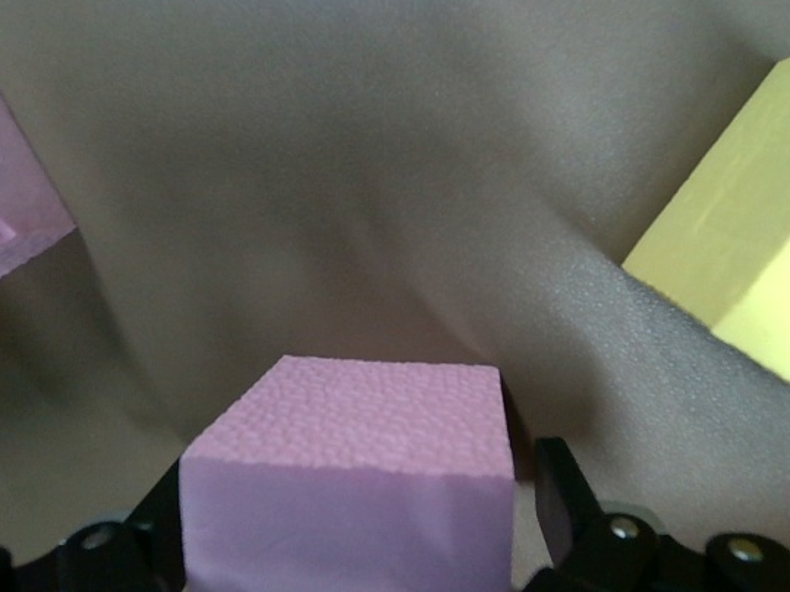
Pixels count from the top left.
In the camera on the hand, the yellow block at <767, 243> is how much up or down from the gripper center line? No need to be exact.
Up by 7cm
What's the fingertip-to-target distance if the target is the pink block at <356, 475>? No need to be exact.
About 8cm
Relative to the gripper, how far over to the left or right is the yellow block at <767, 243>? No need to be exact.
Right by 7cm
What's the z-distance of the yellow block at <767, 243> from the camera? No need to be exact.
About 9cm
